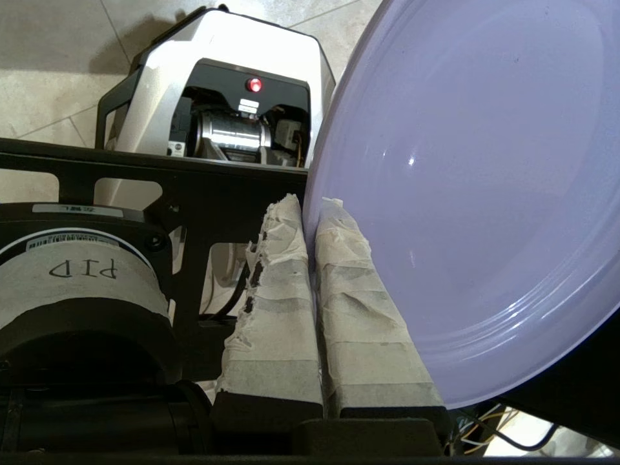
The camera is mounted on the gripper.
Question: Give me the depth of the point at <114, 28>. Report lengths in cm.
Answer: 89.9 centimetres.

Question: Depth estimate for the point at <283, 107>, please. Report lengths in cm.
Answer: 91.9 centimetres.

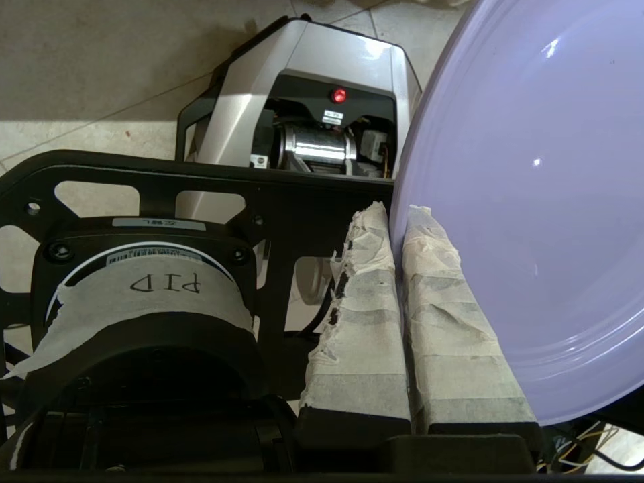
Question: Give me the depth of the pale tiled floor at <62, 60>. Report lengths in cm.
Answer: 84.5 centimetres.

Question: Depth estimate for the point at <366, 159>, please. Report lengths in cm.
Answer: 92.2 centimetres.

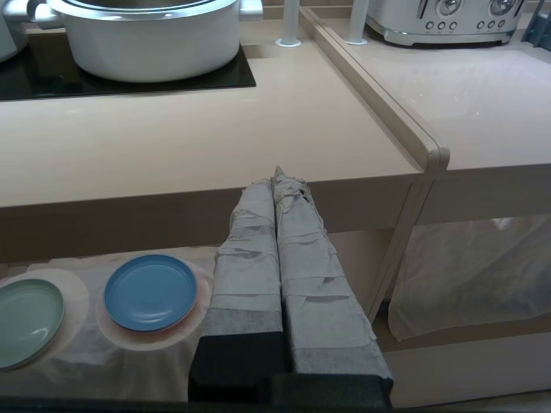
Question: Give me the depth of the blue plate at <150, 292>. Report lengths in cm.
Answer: 75.6 centimetres.

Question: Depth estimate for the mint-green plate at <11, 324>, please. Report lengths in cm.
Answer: 67.6 centimetres.

